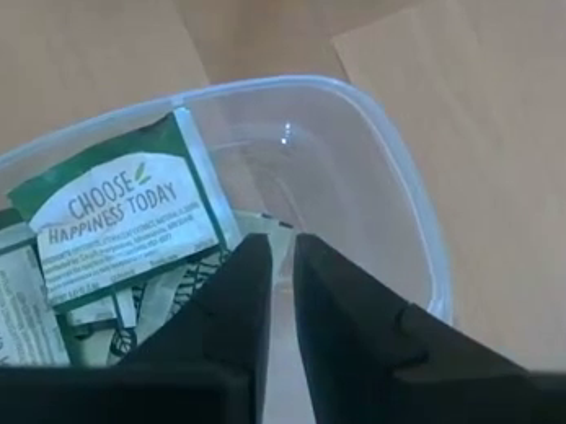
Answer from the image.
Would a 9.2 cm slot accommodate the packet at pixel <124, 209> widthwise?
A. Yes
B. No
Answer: A. Yes
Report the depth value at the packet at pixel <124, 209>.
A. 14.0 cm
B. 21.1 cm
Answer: A. 14.0 cm
